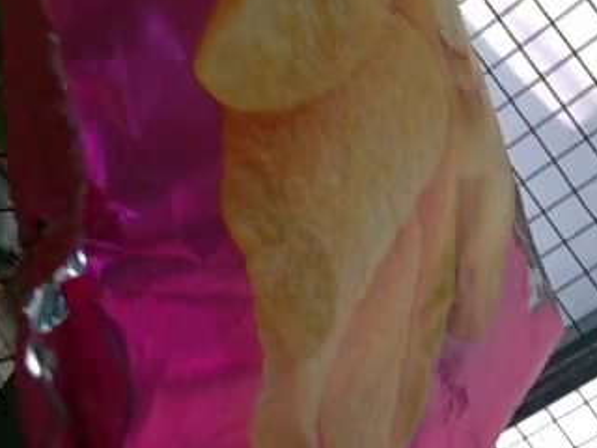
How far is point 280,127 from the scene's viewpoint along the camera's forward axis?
0.075m

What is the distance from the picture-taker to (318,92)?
81 millimetres

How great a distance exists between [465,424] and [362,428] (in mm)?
46

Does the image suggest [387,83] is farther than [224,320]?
Yes

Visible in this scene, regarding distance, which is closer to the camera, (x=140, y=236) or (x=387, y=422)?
(x=140, y=236)

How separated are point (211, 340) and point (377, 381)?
0.123ft

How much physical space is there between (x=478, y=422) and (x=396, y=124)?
0.066 metres

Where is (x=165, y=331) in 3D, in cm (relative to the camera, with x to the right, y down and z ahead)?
(-1.1, 0.9, 6.3)

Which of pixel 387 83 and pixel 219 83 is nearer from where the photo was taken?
pixel 219 83

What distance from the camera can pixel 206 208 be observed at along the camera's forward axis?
0.067 meters

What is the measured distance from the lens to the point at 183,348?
64 mm

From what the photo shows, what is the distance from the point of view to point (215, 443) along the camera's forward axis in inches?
2.55

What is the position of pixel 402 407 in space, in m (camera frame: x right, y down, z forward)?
(0.015, 0.027, 0.106)

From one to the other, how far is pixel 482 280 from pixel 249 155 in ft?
0.262

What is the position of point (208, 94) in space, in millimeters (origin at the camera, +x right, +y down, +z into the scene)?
(-8, -12, 68)

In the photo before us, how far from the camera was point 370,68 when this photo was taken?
0.092 metres

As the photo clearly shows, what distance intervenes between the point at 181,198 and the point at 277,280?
1.3 centimetres

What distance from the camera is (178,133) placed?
2.62 inches

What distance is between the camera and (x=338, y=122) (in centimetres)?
8.4

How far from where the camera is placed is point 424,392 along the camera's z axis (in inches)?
4.60

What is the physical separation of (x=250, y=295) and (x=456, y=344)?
2.86 inches
